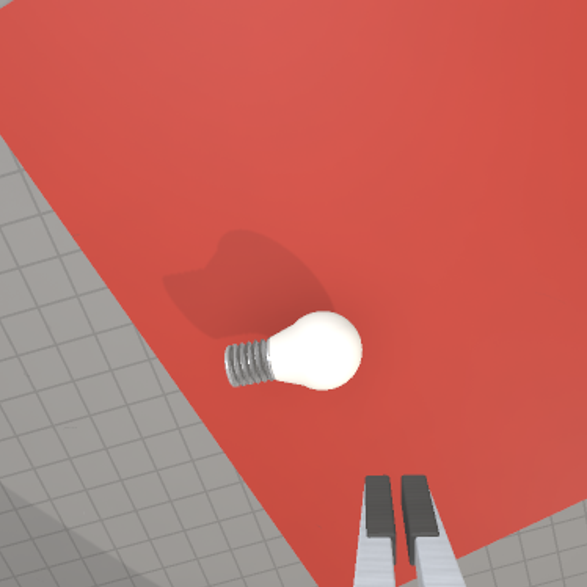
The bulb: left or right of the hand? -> Left
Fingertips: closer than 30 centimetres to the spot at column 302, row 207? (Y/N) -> Y
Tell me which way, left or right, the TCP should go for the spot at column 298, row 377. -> Left
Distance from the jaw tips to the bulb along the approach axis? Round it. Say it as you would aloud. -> Thirteen centimetres
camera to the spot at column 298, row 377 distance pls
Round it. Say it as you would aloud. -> Twenty-seven centimetres
